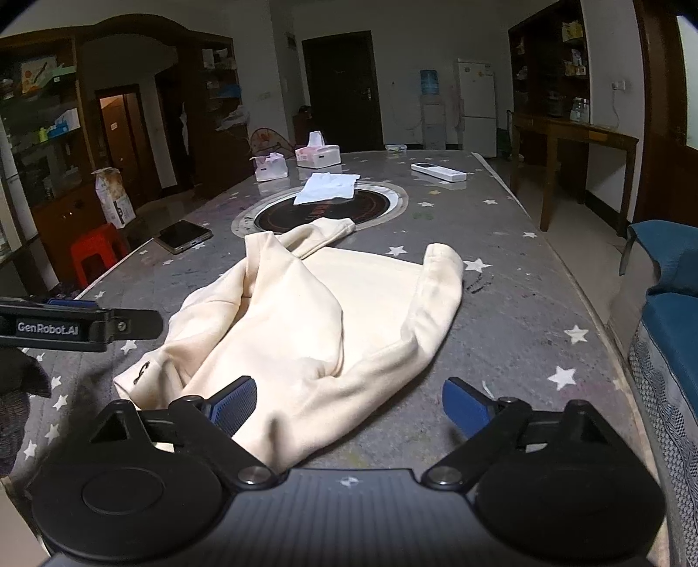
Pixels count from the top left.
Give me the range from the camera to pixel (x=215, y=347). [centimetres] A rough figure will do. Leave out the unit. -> 23
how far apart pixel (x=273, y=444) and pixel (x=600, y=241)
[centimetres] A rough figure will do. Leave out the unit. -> 244
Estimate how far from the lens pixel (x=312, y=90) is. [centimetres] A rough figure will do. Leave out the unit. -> 411
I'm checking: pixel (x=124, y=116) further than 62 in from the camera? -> Yes
